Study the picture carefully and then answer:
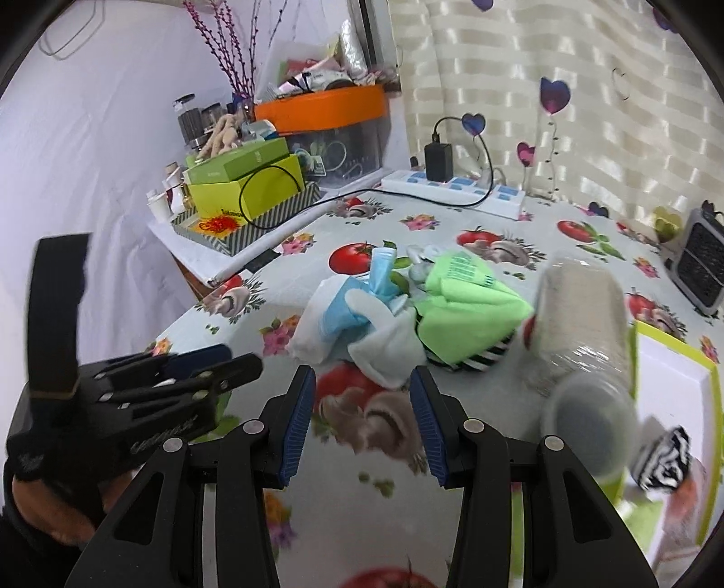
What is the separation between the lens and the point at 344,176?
560 millimetres

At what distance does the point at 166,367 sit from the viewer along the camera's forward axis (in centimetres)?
15.5

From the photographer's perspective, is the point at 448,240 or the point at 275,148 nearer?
the point at 448,240

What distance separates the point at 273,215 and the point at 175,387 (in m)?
0.393

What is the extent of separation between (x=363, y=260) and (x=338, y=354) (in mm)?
138

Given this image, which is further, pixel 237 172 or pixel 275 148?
pixel 275 148

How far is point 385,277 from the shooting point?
195mm

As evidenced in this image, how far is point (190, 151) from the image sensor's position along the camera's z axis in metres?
0.684

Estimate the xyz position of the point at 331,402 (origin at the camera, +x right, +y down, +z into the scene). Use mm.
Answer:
(-23, 77, 207)

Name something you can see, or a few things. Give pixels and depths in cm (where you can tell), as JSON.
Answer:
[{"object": "green cloth", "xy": [461, 307], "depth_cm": 20.5}, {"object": "clear roll", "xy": [578, 316]}, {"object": "yellow-rimmed tray", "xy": [710, 385]}]

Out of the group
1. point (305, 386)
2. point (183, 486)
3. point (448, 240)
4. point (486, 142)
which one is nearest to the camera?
point (183, 486)

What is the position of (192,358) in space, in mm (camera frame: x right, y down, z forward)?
(-120, 40, 172)

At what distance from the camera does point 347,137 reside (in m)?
0.521

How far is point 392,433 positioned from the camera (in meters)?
0.182

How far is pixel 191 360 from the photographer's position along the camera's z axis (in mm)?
170

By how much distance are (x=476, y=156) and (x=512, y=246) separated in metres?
0.258

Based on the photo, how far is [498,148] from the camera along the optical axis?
420 millimetres

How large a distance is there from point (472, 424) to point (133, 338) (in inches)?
49.51
